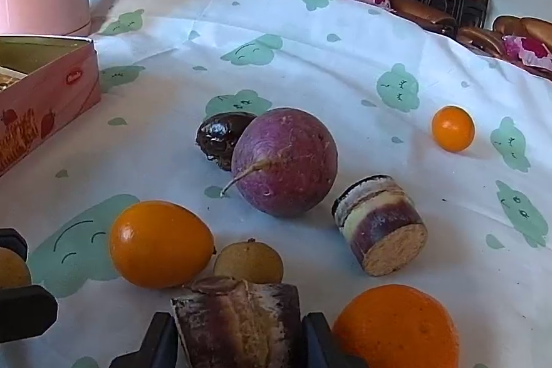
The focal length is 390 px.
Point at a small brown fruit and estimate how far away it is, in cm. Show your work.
Position in the image: (250, 261)
Opposite edges: (219, 254), (283, 267)
Size in the image = √((283 − 219)² + (267 − 254)²) = 65 px
Real size ≈ 2.5 cm
Distance = focal length × real size / size in the image = 390 × 2.5 / 65 = 15.0 cm
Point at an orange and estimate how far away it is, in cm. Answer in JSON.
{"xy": [396, 328], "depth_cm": 11.1}
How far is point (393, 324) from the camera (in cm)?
11.2
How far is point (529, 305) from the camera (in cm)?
15.7
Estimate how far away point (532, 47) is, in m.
2.239
